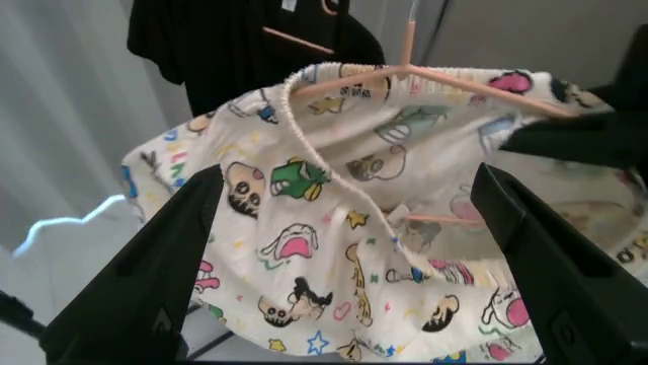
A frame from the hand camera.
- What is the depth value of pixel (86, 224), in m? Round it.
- 1.27m
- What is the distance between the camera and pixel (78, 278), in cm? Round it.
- 114cm
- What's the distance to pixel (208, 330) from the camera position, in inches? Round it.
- 42in
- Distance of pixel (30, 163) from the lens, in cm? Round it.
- 105cm
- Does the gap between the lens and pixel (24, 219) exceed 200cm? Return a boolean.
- false
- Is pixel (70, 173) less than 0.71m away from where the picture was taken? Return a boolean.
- false
